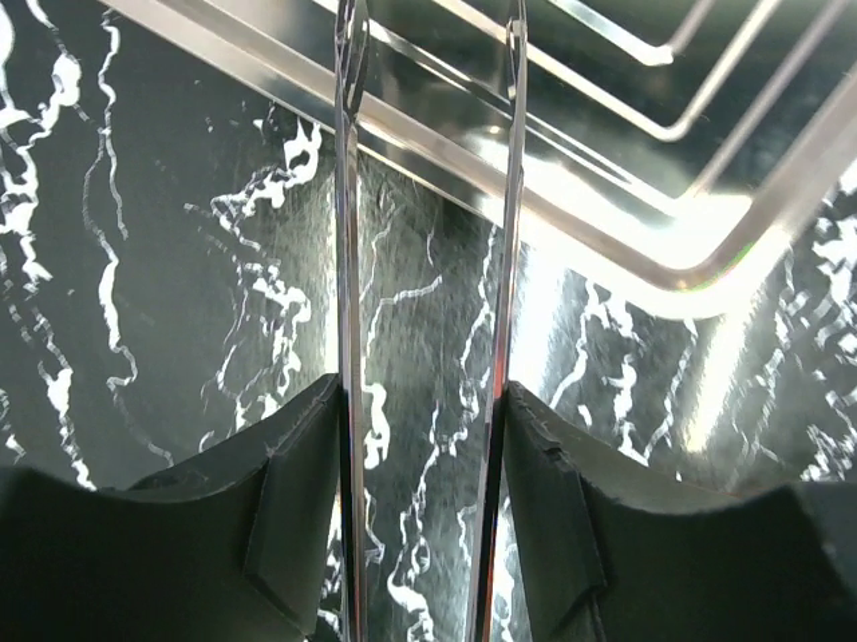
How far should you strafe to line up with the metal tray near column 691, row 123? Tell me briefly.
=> About 11.0 centimeters to the right, I think.
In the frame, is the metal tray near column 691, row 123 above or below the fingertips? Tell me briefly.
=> In the frame, the metal tray near column 691, row 123 is above the fingertips.
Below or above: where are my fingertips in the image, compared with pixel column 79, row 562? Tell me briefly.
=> The fingertips appear above pixel column 79, row 562 in the image.
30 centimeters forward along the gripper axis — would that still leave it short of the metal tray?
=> No.
